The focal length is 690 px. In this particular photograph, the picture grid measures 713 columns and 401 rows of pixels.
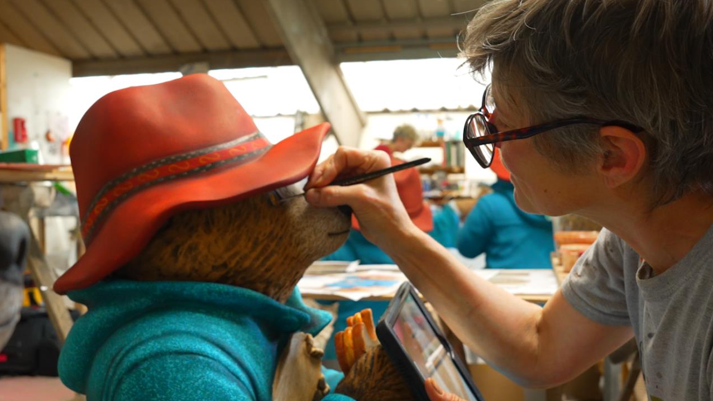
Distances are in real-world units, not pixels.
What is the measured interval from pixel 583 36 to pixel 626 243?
49 centimetres

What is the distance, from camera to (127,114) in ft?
3.77

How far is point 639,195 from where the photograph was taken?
1.11 m

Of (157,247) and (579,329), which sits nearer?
(157,247)

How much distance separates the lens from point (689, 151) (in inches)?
40.6

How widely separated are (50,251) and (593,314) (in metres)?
6.52

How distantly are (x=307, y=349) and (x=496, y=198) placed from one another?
106 inches

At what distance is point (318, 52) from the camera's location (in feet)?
25.9

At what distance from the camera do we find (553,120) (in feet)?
3.60

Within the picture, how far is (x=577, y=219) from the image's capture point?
350 cm

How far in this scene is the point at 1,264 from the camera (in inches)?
22.2

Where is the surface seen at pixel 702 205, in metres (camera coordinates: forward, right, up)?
(1.09, 0.54, -0.01)

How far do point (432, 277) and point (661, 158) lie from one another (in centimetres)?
64

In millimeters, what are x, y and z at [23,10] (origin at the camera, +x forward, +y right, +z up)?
(8050, -3916, 2230)

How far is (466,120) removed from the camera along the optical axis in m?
1.29

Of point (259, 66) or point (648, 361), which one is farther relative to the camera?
point (259, 66)

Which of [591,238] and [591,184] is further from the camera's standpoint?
[591,238]

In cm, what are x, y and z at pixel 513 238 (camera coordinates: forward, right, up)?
(377, 85, -21)

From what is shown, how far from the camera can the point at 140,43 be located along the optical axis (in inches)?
333

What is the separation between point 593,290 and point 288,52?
21.7 feet

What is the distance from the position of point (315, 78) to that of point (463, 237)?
14.1 feet

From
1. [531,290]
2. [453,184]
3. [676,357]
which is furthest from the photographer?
[453,184]

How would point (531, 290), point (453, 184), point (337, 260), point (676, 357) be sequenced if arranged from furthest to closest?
point (453, 184)
point (337, 260)
point (531, 290)
point (676, 357)
